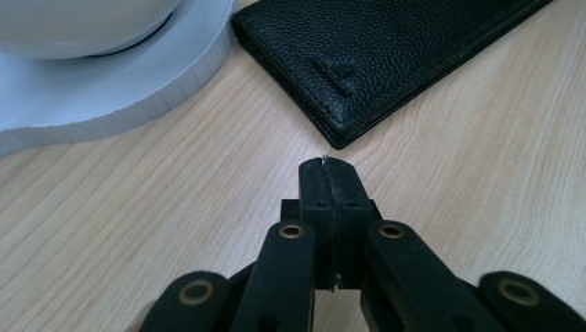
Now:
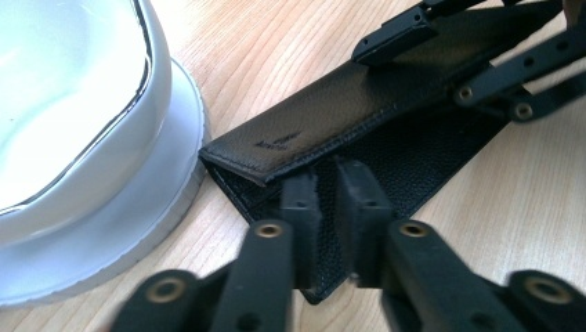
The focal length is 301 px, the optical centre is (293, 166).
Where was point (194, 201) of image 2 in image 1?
[223, 62]
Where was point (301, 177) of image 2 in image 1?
on the gripper
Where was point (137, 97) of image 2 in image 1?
out of view
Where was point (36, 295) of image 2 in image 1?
[78, 122]
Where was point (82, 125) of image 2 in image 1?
out of view
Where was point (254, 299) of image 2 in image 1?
on the gripper
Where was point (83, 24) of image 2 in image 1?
out of view
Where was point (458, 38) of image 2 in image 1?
out of view
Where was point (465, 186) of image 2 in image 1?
[501, 55]
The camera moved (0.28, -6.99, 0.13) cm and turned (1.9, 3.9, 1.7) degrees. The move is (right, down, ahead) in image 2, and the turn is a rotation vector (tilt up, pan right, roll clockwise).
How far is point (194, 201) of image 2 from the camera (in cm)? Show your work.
Match in image 1: (223, 62)
Lens distortion: small
With the camera's turn undone = (223, 62) rotated by (-1.9, -3.9, -1.7) degrees = (199, 74)
Shift in y = 74 − 201 = -127 px
Pixels from centre = 74 − 166 = -92 px
Depth = (focal length × move down − pixels from centre × move ahead) / shift = (301 × (-6.99) − (-92) × 0.13) / (-127) = (-2103.99 − (-11.96)) / (-127) = -2092.03 / (-127) = 16.5 cm
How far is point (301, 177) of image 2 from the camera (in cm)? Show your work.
Match in image 1: it moves with the camera, so can't triangulate
Depth ≈ 9.2 cm
